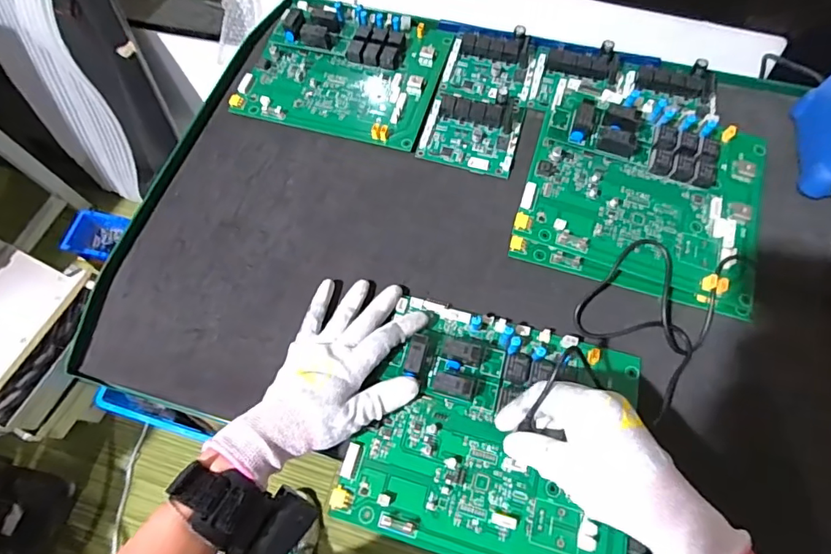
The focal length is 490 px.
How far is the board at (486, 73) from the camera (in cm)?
52.6
